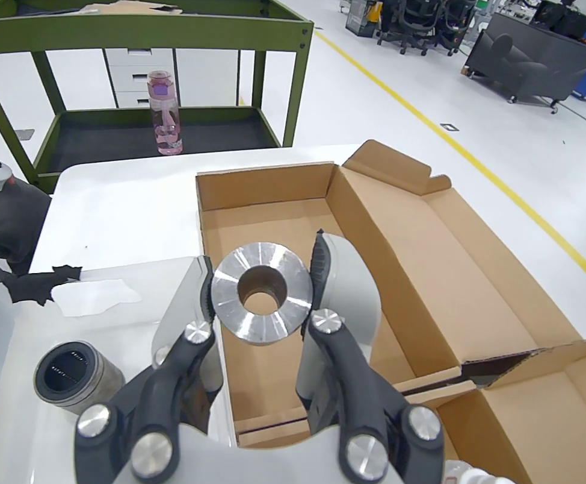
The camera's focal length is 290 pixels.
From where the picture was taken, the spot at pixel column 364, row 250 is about 39.6 centimeters away.
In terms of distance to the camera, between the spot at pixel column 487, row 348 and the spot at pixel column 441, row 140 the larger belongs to the spot at pixel column 441, row 140.
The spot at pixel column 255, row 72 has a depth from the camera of 97.8 centimeters.
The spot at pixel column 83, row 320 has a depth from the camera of 28.1 centimeters.
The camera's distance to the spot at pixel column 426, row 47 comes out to 373.9 centimeters.
